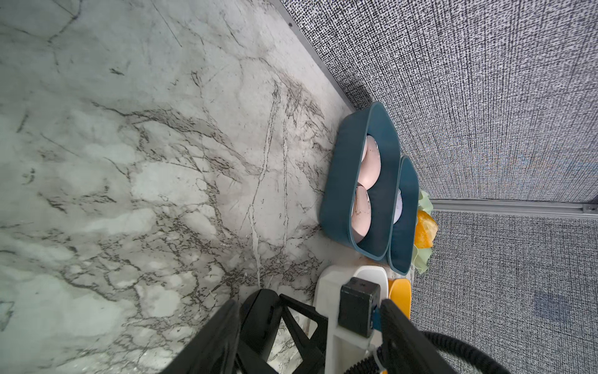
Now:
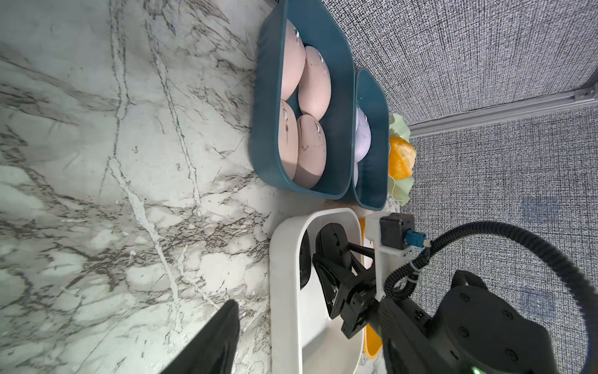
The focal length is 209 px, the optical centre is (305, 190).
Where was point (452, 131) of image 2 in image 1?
[469, 213]
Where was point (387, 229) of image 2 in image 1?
moved
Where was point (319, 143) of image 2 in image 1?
[368, 211]
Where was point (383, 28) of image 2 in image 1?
[424, 129]
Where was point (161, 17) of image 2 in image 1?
[291, 117]
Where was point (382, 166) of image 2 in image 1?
[408, 234]
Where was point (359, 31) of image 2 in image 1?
[405, 127]
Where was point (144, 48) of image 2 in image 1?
[280, 136]
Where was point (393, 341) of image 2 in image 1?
on the gripper
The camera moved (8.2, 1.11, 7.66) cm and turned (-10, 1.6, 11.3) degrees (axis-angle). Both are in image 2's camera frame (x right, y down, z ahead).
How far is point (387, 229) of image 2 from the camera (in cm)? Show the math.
Same point in image 1: it moved, so can't triangulate
Estimated depth ≈ 20.6 cm
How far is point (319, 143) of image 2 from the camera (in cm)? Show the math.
Same point in image 1: (368, 211)
Lens distortion: small
Corrected for the turn = (368, 211) rotated by (10, -1.6, -11.3) degrees = (361, 163)
Parallax in x = 361 - 319 = 42 px
Pixels from centre = 361 - 305 = 56 px
Depth = (focal length × move right - pixels from centre × move ahead) / parallax = (209 × 8.2 - 56 × 7.66) / 42 = (1713.8 - 428.96) / 42 = 1284.84 / 42 = 30.6 cm
